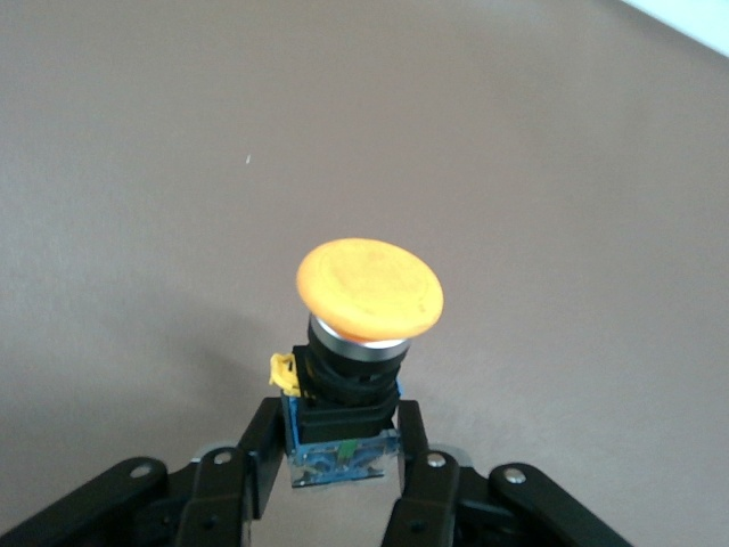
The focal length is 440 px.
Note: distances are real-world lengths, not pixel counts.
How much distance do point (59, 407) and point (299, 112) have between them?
0.677 ft

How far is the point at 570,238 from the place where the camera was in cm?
29.6

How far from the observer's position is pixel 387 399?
128mm

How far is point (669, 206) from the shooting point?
0.323 meters

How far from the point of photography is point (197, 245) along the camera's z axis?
0.239 metres

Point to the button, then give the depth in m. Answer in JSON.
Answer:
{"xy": [367, 292], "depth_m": 0.106}

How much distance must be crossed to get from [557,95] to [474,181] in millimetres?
111

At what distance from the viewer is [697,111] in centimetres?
35.7

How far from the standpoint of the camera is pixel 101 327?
8.55 inches

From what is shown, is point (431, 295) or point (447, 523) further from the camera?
point (431, 295)

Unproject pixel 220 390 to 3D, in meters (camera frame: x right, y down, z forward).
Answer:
(-0.074, 0.056, 0.221)

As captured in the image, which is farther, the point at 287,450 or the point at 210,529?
the point at 287,450

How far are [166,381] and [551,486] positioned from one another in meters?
0.181

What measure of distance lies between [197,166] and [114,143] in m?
0.047

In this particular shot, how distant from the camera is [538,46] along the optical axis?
341mm

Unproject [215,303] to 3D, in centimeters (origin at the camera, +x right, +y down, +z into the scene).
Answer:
(-8.0, 1.3, 23.3)

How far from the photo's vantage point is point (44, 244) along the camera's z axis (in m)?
0.222

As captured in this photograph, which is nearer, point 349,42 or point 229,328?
point 229,328
